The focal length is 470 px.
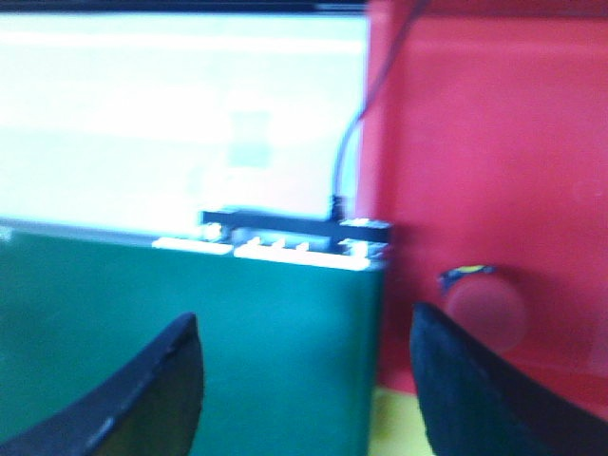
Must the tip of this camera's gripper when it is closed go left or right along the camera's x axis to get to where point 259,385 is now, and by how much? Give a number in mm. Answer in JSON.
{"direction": "left", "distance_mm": 25}

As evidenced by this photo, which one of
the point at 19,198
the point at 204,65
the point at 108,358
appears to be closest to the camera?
the point at 108,358

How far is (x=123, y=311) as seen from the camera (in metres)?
0.27

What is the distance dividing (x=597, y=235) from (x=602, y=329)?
0.182 feet

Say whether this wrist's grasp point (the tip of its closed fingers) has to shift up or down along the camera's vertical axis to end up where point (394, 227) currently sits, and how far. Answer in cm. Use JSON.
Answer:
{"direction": "up", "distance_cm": 2.5}

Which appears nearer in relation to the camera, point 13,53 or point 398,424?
point 398,424

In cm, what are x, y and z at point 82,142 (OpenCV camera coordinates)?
(-16.6, -5.7, 35.7)

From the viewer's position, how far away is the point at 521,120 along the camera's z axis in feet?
0.96

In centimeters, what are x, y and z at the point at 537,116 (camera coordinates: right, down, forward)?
(14.6, -6.2, 29.2)

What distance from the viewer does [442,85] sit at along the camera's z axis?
0.30 metres

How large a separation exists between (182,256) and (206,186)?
0.09 metres

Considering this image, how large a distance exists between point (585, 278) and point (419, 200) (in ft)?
0.35

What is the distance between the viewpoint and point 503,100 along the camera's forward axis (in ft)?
0.97

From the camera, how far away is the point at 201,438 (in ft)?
0.84

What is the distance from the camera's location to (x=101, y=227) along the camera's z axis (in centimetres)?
35.1

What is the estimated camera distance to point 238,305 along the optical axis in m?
0.25

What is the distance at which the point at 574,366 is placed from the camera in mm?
280

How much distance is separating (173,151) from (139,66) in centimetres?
7.1

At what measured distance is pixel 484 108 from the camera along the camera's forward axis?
0.30 m

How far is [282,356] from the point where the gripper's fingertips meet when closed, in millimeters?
138

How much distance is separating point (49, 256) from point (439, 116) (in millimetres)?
254

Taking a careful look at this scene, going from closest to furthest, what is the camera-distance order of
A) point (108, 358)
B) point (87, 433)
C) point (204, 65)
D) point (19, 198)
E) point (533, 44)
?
point (87, 433)
point (108, 358)
point (533, 44)
point (204, 65)
point (19, 198)

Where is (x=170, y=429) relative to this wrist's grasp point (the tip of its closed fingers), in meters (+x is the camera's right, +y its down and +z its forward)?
(-0.028, 0.008, -0.027)

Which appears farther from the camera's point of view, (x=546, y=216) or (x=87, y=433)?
(x=546, y=216)

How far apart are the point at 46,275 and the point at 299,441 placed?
17.4 centimetres

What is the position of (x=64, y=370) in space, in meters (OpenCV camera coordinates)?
(-0.137, 0.089, 0.274)

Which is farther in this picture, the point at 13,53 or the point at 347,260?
the point at 13,53
